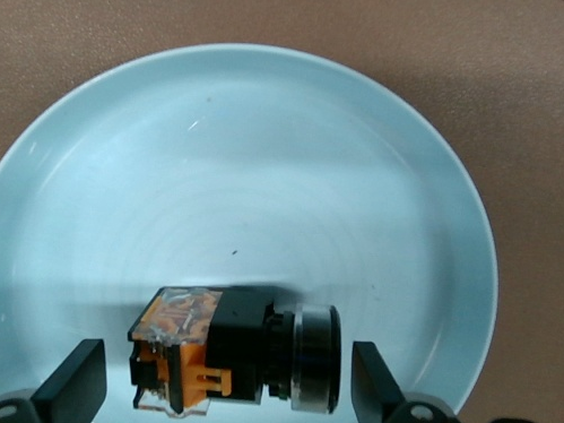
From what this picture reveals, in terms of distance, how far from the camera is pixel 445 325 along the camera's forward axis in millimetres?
172

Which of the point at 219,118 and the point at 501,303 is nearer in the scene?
the point at 219,118

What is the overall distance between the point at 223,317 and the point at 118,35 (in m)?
0.101

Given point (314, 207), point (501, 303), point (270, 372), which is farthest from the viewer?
point (501, 303)

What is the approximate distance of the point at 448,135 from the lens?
0.538 feet

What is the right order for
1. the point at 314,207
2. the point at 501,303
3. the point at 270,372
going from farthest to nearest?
1. the point at 501,303
2. the point at 314,207
3. the point at 270,372

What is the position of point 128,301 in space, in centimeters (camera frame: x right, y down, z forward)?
(-5.9, 3.5, 16.6)

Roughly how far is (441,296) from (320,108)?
3.36 inches

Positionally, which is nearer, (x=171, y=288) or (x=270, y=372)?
(x=270, y=372)

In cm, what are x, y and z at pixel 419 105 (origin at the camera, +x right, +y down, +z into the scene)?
(4.9, -3.8, 16.0)

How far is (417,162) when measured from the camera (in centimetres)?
15.3

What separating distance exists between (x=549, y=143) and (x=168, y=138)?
0.141 m

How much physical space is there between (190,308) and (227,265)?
0.023 meters

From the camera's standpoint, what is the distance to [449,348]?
6.79 inches

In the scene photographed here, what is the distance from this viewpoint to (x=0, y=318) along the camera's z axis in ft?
0.501

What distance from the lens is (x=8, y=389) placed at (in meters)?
0.156

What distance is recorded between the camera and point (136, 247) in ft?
0.526

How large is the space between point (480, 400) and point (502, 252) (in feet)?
0.229

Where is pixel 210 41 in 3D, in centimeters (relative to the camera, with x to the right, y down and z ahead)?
(-2.4, -5.8, 14.6)

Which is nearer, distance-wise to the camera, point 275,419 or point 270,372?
point 270,372

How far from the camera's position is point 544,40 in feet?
0.516

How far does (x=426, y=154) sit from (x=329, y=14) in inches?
2.26

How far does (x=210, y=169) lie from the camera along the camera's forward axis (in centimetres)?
15.5
